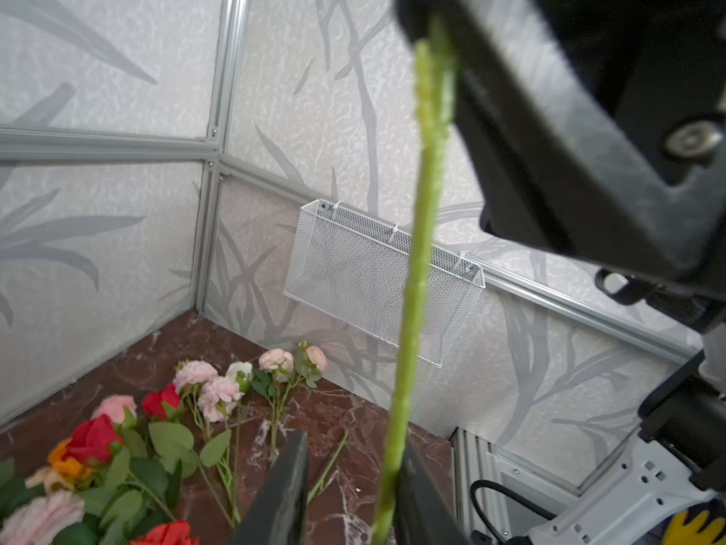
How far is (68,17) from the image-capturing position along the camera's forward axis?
1.181 ft

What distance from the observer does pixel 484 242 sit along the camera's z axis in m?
0.61

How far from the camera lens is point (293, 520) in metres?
0.06

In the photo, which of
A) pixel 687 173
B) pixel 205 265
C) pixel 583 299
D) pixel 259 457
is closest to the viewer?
pixel 687 173

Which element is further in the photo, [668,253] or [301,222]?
[301,222]

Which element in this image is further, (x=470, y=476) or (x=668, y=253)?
(x=470, y=476)

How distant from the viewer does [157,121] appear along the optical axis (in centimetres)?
52.0

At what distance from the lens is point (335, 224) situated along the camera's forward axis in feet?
2.07

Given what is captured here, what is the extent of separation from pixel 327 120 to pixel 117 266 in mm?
483

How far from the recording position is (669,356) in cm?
56.8

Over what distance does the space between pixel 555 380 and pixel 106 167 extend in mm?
915

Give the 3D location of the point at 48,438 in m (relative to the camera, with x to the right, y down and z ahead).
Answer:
(-0.468, 0.230, 0.431)

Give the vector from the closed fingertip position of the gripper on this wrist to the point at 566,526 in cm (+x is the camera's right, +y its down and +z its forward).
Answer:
(24.7, 23.3, 28.4)

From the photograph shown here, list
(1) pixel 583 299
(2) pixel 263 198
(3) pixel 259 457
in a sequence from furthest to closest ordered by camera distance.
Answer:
(2) pixel 263 198 → (1) pixel 583 299 → (3) pixel 259 457

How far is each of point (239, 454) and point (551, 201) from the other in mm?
594

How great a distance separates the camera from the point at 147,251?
607mm

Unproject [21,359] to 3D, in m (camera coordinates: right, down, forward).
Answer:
(-0.531, 0.126, 0.448)

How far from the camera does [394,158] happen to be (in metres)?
0.60

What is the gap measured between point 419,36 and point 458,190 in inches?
22.60

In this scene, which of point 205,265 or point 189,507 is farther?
point 205,265

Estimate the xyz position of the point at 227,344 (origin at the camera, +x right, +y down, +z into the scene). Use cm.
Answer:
(-32.4, 16.1, 71.2)

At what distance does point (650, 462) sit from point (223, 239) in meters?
0.81

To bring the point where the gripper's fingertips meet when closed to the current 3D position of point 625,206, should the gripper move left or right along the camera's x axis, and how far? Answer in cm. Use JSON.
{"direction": "right", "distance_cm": 5.8}

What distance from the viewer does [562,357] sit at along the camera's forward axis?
644mm

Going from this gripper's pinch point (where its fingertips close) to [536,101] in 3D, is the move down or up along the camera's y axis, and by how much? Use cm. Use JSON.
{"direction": "up", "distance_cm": 7.9}

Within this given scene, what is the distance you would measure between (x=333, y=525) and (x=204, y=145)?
2.245ft

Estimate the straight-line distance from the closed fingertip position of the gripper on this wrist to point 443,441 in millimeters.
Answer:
698
